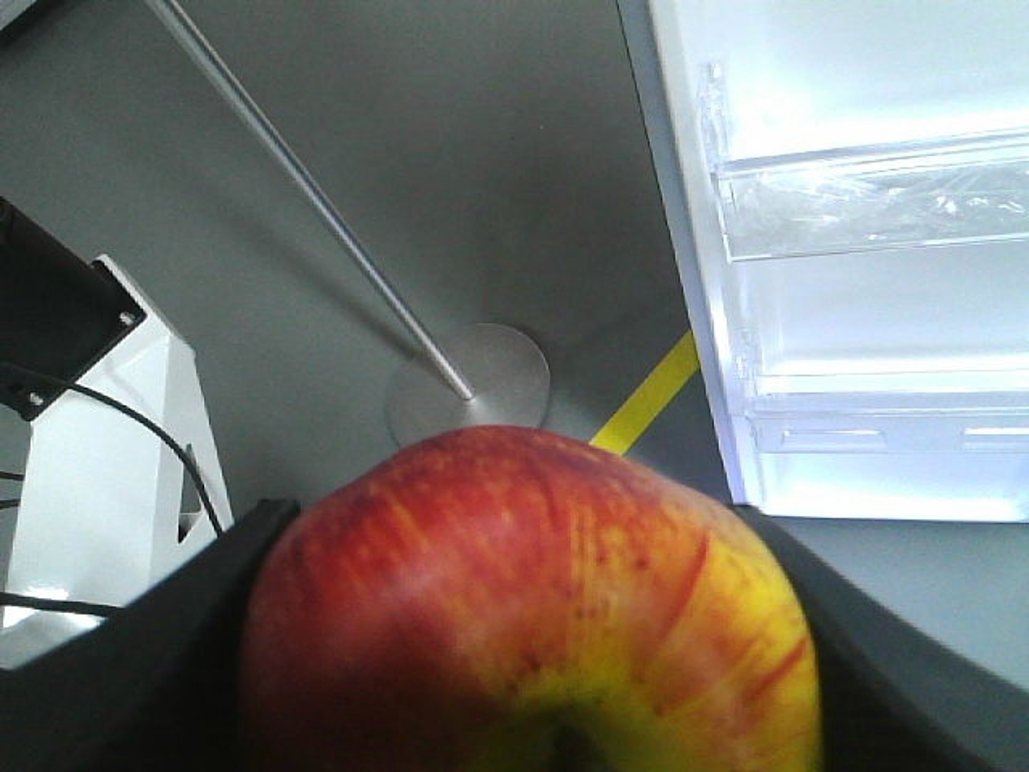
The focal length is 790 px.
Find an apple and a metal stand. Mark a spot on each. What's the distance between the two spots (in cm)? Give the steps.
Apple: at (512, 599), depth: about 8.1 cm
Metal stand: at (499, 394), depth: about 125.9 cm
Offset in the image plane: about 4.0 cm
Depth offset = 125.9 - 8.1 = 117.8 cm
Distance = sqrt(offset in the image plane^2 + depth offset^2) = sqrt(4.0^2 + 117.8^2) = 117.9 cm
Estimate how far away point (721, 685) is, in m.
0.082
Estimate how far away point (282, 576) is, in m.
0.090
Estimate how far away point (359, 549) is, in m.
0.087
